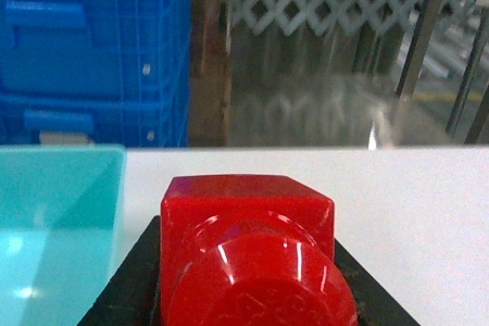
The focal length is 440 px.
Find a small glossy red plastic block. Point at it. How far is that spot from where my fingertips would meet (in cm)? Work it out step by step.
Where the fingertips would meet: at (229, 235), depth ≈ 10.1 cm
Small glossy red plastic block: at (259, 310), depth ≈ 6.2 cm
Forward = object depth - fingertip depth = 6.2 - 10.1 = -3.9 cm
Right of the fingertips ≈ 0.1 cm
Down from the fingertips ≈ 0.2 cm
Distance = sqrt(forward^2 + right^2 + down^2) = sqrt((-3.9)^2 + 0.1^2 + 0.2^2) = 3.9 cm
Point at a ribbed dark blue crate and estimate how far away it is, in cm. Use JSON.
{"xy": [71, 44], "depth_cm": 59.6}
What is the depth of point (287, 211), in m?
0.075
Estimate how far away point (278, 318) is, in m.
0.062
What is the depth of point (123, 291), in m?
0.072
